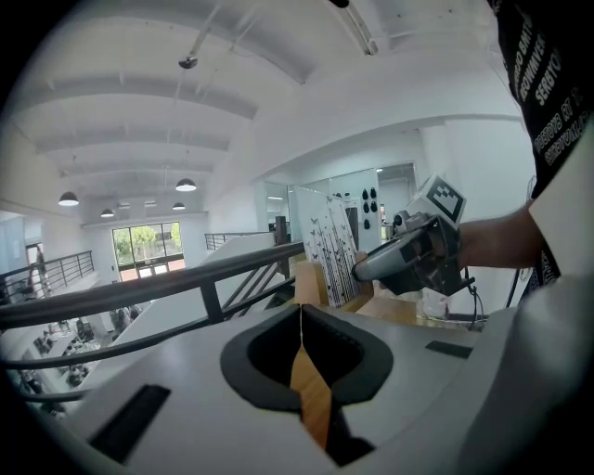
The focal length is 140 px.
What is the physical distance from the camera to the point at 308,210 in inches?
5.82

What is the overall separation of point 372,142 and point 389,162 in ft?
2.11

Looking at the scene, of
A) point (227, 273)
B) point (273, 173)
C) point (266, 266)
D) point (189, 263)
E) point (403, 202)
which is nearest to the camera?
point (227, 273)

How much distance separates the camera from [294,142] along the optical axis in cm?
201.1

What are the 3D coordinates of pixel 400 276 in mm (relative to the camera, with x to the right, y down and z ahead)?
(142, 56, 168)

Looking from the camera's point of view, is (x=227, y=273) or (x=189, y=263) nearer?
(x=227, y=273)

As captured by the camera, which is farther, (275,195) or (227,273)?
(275,195)

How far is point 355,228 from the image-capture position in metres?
1.68

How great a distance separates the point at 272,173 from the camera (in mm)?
2755

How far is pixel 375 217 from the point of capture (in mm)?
3148

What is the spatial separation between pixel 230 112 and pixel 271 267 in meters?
3.35

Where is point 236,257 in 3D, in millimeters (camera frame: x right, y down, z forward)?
(-276, 90, 585)

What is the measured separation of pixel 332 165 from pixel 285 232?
2.45 meters

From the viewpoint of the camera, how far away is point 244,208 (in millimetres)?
3654

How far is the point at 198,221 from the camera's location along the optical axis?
5.69 meters

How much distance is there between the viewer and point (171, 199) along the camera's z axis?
4499 millimetres

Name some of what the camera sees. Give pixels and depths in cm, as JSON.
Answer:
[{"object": "card", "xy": [336, 242], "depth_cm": 15.9}]

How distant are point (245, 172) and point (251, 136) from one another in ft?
2.79
